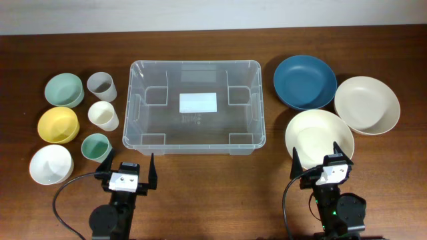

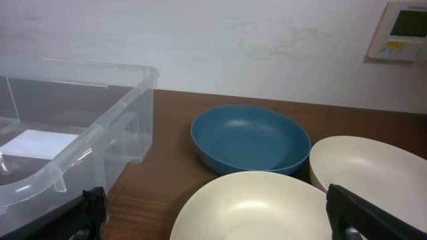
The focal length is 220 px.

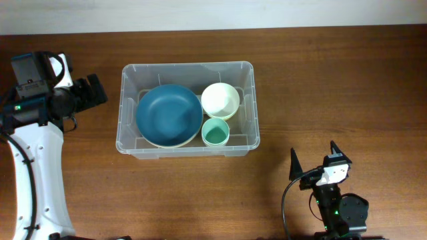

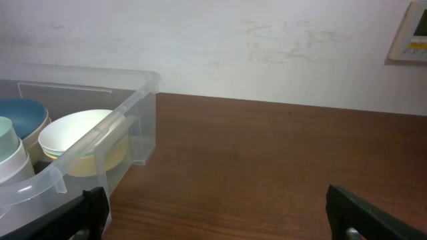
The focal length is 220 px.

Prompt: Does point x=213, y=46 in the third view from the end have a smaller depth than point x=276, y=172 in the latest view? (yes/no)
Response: No

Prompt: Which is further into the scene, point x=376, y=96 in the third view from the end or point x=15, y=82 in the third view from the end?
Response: Point x=376, y=96 in the third view from the end

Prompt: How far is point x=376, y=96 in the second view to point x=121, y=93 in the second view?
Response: 25.3 inches

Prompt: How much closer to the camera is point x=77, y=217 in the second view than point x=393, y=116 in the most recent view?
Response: 18.6 inches

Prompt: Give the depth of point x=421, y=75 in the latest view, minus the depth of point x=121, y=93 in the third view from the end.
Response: 5.9 inches

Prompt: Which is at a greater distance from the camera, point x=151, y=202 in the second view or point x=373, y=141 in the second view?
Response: Point x=373, y=141 in the second view

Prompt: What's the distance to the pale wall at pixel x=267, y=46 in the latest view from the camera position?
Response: 21.5 inches

